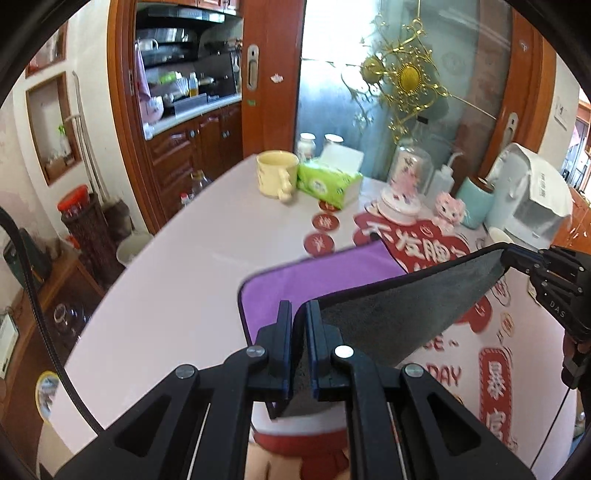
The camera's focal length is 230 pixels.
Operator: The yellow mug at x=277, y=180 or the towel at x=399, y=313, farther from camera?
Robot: It's the yellow mug.
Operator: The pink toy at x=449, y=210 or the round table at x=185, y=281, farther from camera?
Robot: It's the pink toy.
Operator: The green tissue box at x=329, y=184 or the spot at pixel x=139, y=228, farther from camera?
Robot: It's the spot at pixel x=139, y=228.
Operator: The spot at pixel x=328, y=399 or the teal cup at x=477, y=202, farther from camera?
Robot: It's the teal cup at x=477, y=202.
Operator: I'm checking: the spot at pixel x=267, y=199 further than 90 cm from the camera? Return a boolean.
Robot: False
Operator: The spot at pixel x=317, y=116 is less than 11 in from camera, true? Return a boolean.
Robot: False
